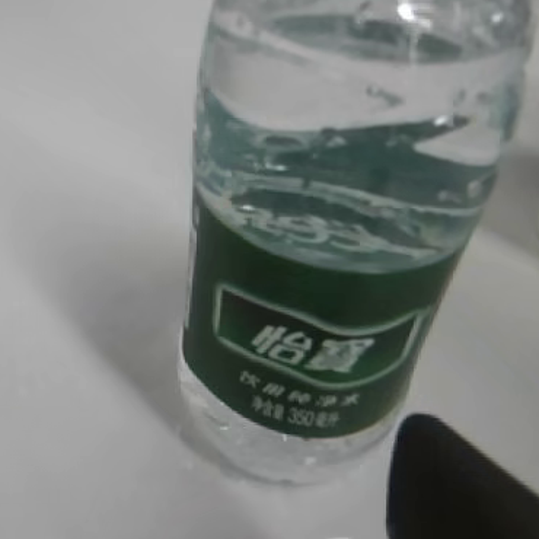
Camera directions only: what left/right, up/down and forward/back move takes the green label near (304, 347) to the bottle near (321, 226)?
Right by 0.0 cm, up by 2.2 cm, back by 1.4 cm.

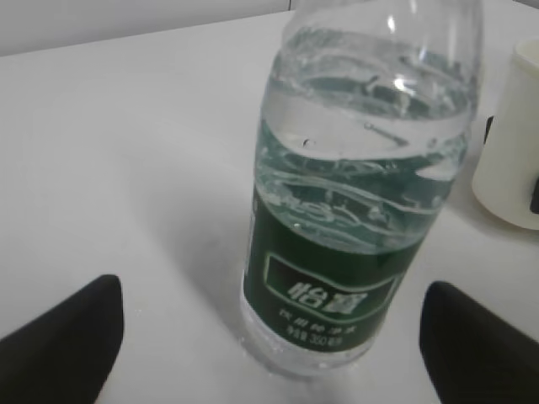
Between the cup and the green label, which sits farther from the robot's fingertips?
The cup.

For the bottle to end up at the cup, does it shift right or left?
Right.

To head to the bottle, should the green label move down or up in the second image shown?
Up.

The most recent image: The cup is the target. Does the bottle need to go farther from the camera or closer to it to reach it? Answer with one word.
Farther.

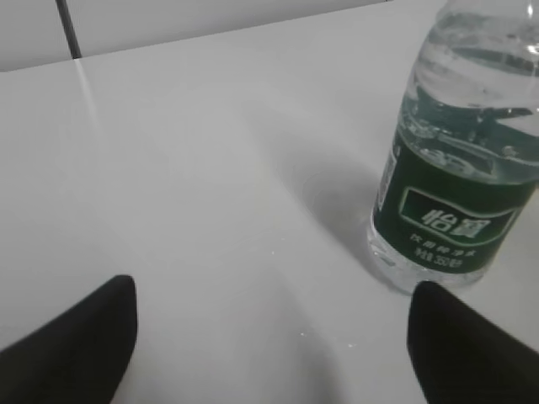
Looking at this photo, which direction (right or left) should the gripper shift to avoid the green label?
Left.

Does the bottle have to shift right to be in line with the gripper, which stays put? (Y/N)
N.

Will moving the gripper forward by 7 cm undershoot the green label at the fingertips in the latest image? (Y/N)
N.

